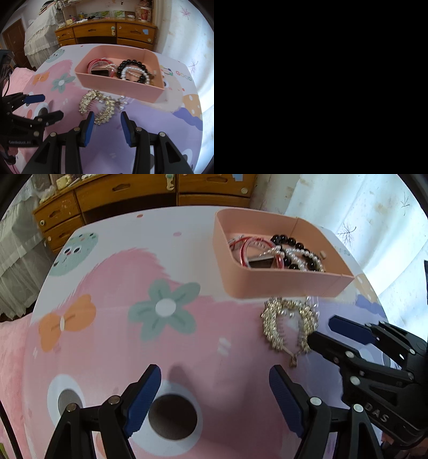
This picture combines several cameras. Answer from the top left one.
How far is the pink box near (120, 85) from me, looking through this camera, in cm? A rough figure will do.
14 cm
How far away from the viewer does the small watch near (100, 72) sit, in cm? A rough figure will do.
18 cm
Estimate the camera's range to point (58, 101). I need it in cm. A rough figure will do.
17 cm
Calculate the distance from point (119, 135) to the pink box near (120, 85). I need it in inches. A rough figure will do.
3 in
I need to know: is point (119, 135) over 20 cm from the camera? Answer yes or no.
no
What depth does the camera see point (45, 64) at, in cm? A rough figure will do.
29 cm
